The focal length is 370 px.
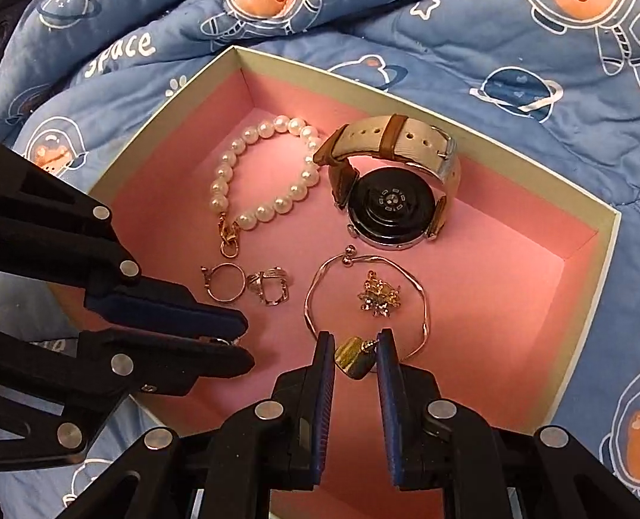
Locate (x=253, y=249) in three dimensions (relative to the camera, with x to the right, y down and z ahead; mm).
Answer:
(-32, -5, 171)

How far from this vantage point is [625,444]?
10.4cm

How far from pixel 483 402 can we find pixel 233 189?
0.155 metres

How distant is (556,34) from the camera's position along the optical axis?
0.133 m

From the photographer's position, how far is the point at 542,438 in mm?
60

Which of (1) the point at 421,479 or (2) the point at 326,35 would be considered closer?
(1) the point at 421,479

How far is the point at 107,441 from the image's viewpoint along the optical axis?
0.472 feet

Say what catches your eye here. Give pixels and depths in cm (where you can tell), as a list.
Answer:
- watch (393, 184): 16.2 cm
- thin gold bangle (425, 315)
- silver ring (269, 286)
- thin ring (224, 283)
- pink-lined box (605, 226): 10.7 cm
- pearl bracelet (262, 179)

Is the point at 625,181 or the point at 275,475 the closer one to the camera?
the point at 275,475

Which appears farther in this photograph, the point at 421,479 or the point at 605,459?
the point at 605,459

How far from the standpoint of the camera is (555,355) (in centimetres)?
10.2

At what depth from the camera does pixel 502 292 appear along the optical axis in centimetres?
14.5

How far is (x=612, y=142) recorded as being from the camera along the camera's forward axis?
14.7 cm

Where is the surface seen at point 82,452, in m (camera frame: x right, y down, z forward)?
(-0.063, 0.050, 0.070)

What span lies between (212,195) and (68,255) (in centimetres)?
9.1

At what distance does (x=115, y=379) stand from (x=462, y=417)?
0.090m

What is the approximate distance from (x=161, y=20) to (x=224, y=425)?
0.259 meters

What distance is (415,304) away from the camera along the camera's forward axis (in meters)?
0.150
